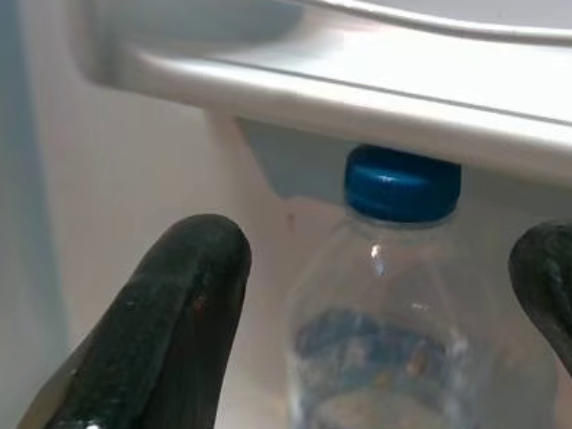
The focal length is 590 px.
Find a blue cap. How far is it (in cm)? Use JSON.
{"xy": [391, 186], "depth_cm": 14.1}
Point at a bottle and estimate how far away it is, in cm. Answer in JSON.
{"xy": [388, 347], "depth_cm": 15.5}
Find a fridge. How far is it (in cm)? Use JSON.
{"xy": [120, 51], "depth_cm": 16.2}
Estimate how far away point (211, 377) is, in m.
0.077
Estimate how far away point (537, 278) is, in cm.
9.7
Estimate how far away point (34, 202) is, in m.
0.277
